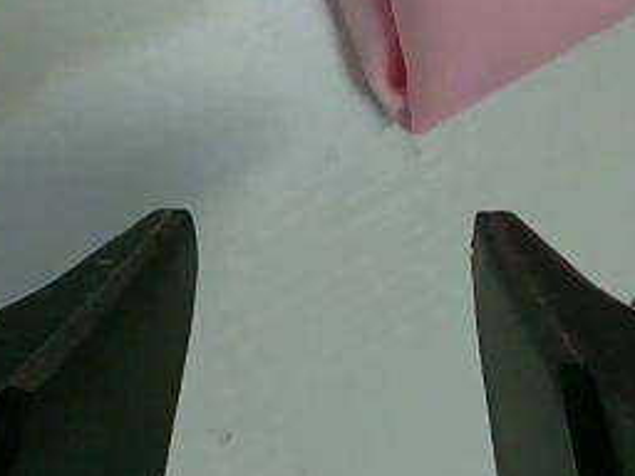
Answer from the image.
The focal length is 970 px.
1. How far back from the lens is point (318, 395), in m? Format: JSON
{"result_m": 0.233}
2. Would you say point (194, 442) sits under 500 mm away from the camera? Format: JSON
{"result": true}
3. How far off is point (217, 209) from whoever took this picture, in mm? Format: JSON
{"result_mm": 193}
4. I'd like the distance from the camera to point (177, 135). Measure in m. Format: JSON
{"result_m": 0.180}
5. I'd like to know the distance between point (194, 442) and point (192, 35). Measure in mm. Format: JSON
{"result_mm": 94}
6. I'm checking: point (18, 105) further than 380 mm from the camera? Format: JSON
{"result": false}
